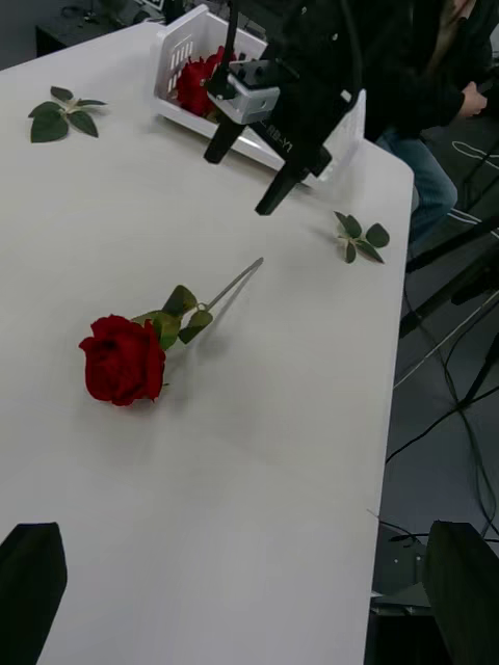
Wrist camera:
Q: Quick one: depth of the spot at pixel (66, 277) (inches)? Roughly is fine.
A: 18 inches
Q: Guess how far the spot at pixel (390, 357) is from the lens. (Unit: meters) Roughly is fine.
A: 0.56 meters
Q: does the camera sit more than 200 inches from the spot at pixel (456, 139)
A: No
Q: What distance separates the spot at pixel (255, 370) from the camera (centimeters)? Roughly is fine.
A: 47 centimeters
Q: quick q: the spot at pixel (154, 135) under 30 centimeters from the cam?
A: No
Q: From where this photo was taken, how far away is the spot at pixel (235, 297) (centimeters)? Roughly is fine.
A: 53 centimeters
